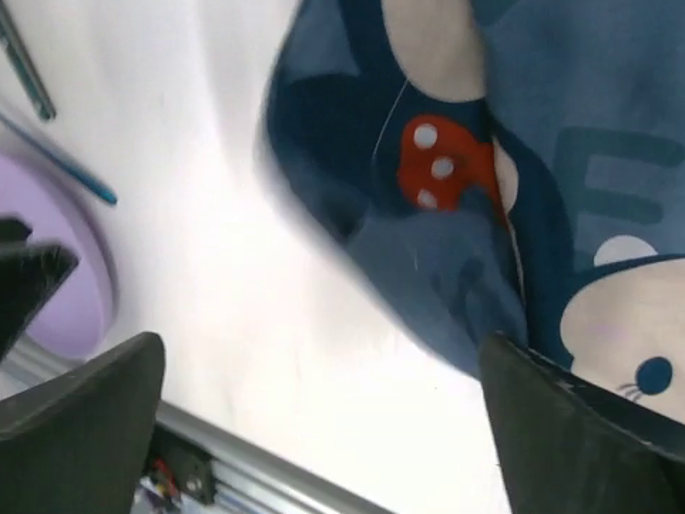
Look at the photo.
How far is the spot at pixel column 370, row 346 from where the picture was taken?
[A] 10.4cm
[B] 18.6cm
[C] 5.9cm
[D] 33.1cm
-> D
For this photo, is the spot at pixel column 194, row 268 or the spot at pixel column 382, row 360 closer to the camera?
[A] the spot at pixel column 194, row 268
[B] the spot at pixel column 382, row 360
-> B
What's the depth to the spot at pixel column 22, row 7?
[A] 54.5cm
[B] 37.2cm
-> B
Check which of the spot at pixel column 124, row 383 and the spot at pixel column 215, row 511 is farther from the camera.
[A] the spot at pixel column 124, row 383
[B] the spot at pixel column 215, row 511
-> B
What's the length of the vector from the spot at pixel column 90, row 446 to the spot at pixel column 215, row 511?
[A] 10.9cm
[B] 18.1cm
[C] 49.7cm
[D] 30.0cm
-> C
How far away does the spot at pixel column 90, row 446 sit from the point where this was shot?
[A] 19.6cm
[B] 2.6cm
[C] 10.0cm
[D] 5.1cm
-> C
